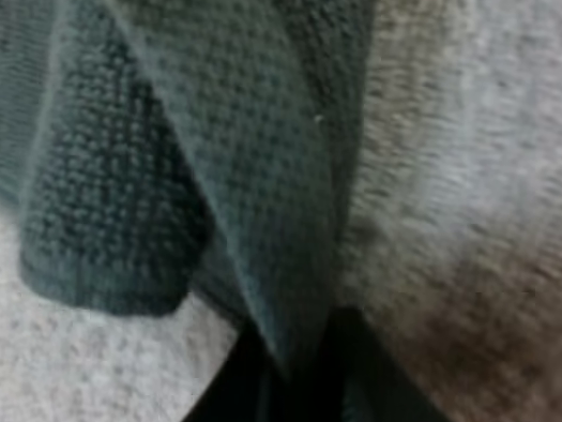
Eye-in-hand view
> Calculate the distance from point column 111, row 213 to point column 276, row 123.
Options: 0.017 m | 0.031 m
0.031 m
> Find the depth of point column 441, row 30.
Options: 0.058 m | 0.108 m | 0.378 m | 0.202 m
0.108 m
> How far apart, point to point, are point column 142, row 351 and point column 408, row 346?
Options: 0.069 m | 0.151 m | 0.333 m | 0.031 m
0.069 m
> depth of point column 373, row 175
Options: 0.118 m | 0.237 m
0.118 m
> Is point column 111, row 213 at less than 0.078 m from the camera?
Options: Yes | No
No
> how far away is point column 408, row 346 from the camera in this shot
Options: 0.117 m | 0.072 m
0.117 m
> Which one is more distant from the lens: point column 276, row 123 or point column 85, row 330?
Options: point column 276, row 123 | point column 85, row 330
point column 85, row 330
